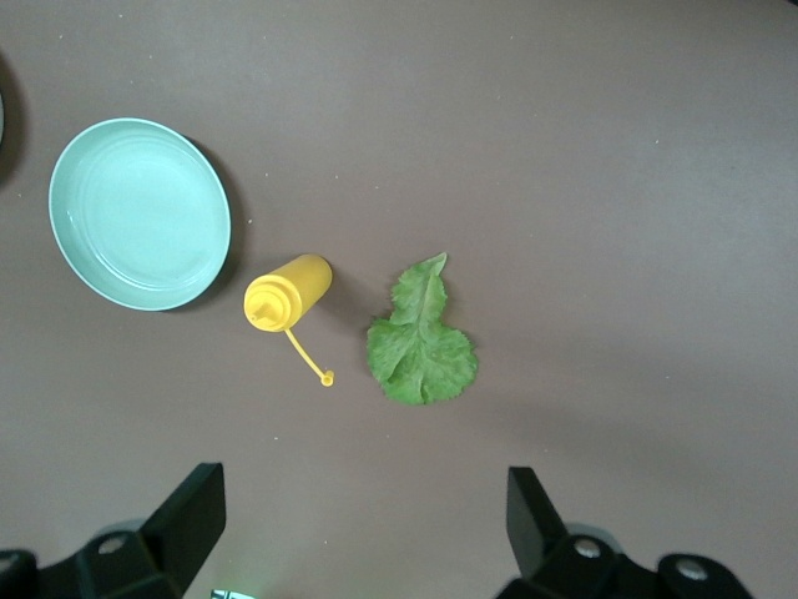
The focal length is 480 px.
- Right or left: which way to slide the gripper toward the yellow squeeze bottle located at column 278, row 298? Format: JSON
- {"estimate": "left"}
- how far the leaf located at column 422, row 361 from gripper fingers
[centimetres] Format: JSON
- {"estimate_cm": 36}
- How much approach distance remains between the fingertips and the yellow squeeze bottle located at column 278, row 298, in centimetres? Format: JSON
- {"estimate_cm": 22}
